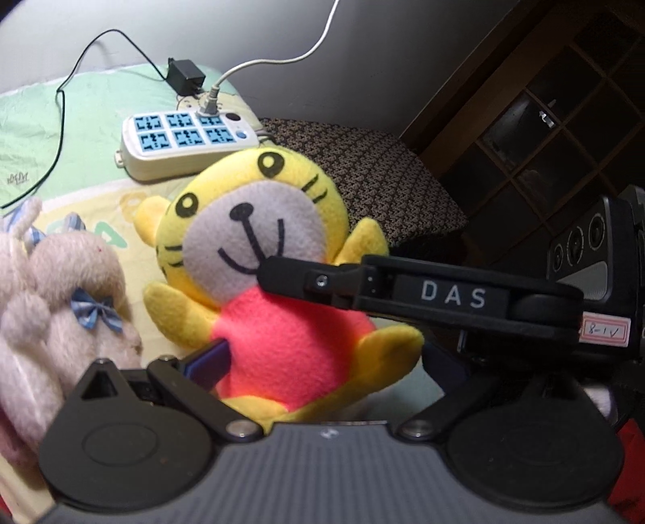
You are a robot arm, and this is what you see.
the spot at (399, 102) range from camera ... 34.7 in
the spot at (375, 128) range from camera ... 37.0 in
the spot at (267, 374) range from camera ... 5.1 in
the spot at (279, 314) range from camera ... 5.1 in
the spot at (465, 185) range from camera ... 48.6 in
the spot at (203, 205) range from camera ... 5.0 in
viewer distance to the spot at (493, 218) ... 48.4 in
